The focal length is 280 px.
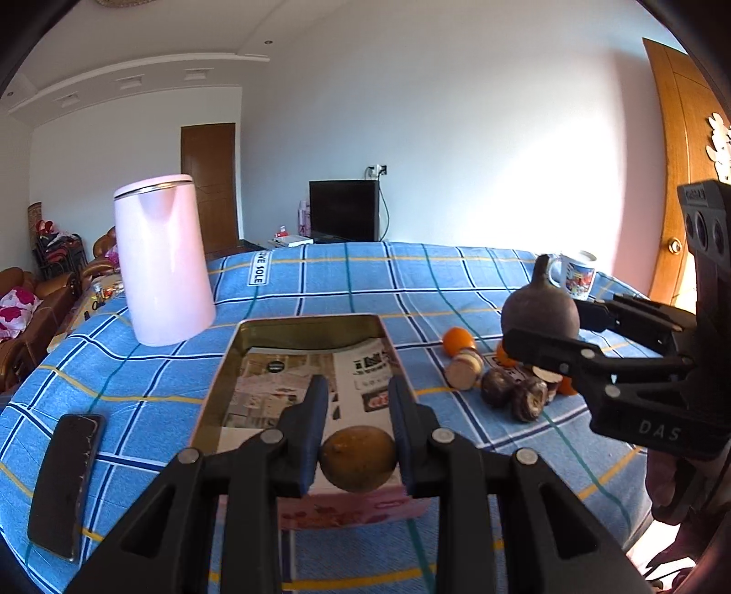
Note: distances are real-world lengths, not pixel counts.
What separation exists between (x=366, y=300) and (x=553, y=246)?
3.800 feet

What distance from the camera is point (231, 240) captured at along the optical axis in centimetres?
411.1

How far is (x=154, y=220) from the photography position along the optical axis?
0.824ft

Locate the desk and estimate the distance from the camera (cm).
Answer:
(347, 274), 47.7 cm

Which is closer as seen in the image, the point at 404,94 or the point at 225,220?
the point at 404,94

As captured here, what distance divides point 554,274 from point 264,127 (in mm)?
3615

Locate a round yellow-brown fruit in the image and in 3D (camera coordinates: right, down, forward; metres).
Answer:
(357, 458), at (0.000, 0.047, 0.082)

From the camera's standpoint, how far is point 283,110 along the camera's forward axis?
2422 mm

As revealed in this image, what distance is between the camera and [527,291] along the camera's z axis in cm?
13.6

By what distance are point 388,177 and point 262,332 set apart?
1718 mm

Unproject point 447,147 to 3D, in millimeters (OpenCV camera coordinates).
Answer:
(504, -931, 1318)

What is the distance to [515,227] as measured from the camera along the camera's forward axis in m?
1.195

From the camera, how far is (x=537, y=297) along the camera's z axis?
0.419ft

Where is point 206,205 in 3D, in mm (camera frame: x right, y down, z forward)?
(-2326, -1644, 3624)

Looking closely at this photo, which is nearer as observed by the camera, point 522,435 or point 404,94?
point 522,435

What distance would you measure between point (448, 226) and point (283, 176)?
6.879 feet

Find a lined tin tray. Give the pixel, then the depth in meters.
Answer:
(219, 379), 0.201 meters

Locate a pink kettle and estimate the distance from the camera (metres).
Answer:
(165, 261), 0.281 metres

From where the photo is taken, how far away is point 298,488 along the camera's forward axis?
64 mm

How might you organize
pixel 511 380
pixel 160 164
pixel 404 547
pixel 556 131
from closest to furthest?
pixel 404 547 < pixel 511 380 < pixel 556 131 < pixel 160 164

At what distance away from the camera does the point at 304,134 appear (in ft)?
7.408
